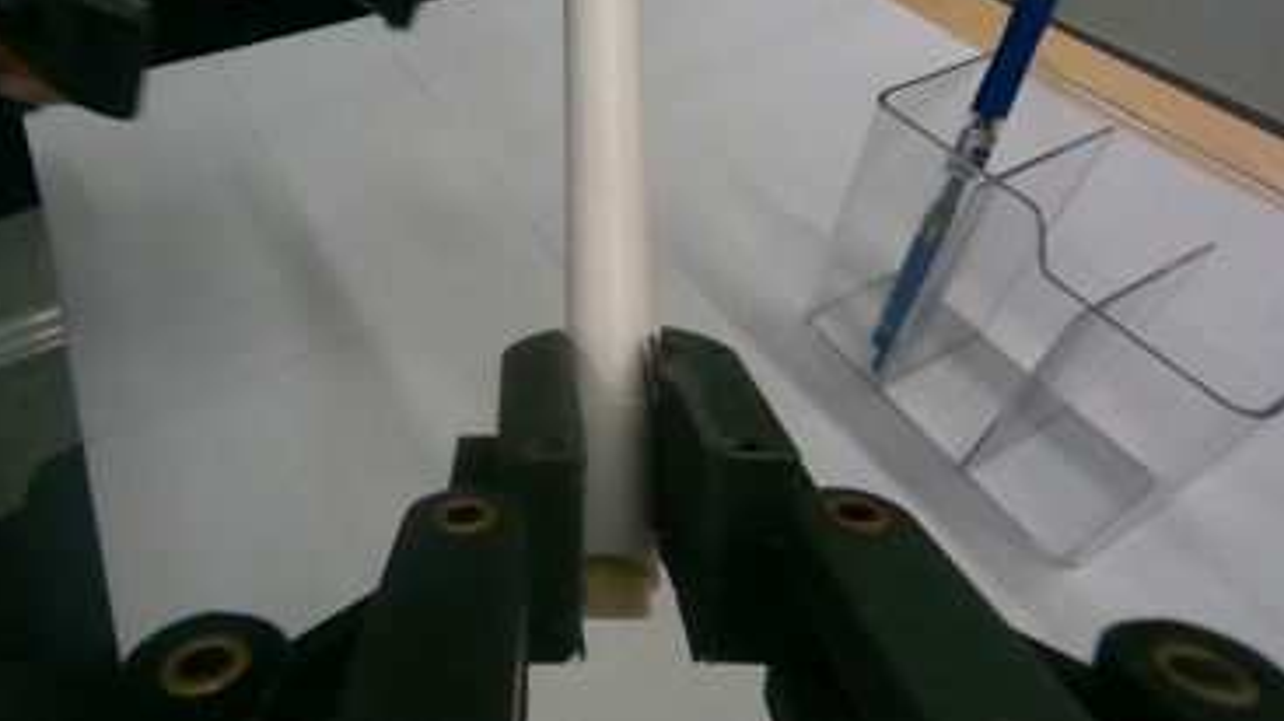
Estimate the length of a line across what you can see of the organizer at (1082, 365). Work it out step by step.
True size ~ 12.7 cm
Opposite edges: (878, 100), (1234, 442)
Apparent size = sqrt((1234 - 878)**2 + (442 - 100)**2) = 494 px
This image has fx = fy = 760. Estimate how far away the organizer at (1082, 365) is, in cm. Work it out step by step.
Depth = focal length * true size / apparent size = 760 * 12.7 / 494 = 19.5 cm
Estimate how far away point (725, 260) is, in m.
0.334
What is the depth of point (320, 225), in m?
0.353
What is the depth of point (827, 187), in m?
0.366
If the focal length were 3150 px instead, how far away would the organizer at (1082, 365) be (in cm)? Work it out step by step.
Depth = focal length * true size / apparent size = 3150 * 12.7 / 494 = 81.0 cm
